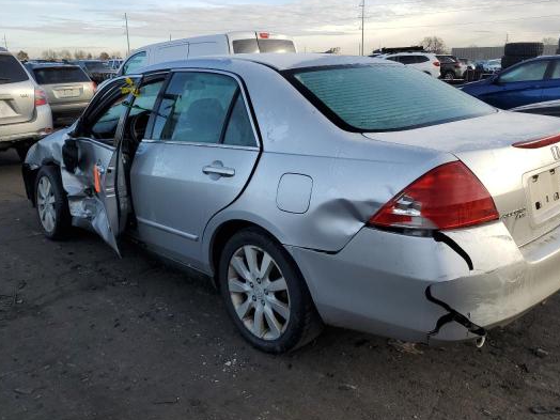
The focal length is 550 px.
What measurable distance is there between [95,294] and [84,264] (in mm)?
672

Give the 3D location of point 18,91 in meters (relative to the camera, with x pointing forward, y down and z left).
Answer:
(8.23, -1.74, 3.83)

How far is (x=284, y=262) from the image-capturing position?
9.07ft

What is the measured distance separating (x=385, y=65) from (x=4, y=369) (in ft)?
9.56

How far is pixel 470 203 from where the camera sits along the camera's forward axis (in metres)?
2.28

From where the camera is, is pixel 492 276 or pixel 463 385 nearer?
pixel 492 276

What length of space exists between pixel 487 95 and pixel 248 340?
25.4 feet

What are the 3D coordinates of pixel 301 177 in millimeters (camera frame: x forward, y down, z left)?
(2632, -154, -106)

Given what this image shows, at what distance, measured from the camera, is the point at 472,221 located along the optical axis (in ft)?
7.51

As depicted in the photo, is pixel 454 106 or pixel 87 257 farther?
pixel 87 257

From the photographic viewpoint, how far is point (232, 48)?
30.6 ft

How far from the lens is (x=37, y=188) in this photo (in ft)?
17.4

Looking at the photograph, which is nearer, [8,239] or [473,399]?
[473,399]

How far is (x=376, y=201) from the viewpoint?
234 cm

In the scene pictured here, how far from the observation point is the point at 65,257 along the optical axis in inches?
189

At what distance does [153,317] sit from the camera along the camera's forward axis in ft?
11.9

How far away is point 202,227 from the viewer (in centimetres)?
328

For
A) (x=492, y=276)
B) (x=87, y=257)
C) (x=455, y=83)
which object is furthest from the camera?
(x=455, y=83)

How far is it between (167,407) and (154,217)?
4.72 ft

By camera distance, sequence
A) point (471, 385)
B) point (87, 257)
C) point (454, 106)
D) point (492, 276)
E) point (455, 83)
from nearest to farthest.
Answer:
1. point (492, 276)
2. point (471, 385)
3. point (454, 106)
4. point (87, 257)
5. point (455, 83)

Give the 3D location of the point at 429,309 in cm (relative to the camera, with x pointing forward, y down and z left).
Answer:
(229, 42, -63)

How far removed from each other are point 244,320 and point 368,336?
0.73 metres

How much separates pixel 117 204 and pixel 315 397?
199cm
